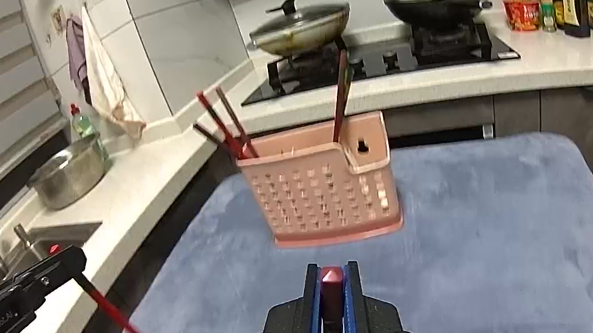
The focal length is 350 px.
Pushing the pink utensil basket at column 319, row 190 to the stove at column 467, row 45 moves it, in depth from the camera, farther
The side of the image the stove at column 467, row 45 must move toward to reach the pink utensil basket at column 319, row 190 is the left.
Toward the pink utensil basket at column 319, row 190, the stove at column 467, row 45 must move in the image in this vertical direction: down.
